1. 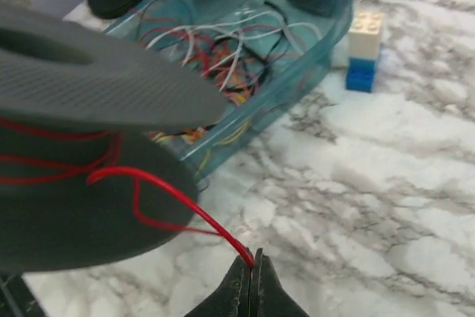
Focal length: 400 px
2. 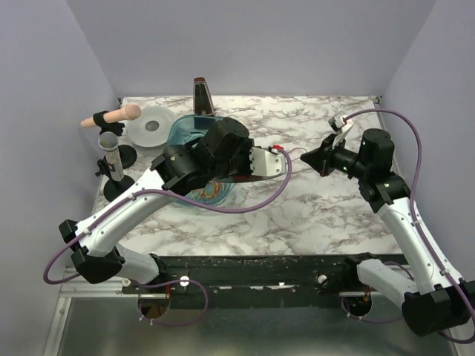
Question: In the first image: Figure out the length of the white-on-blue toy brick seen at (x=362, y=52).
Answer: ~8.8 cm

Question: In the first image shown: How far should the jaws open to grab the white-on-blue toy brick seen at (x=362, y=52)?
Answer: ~3.5 cm

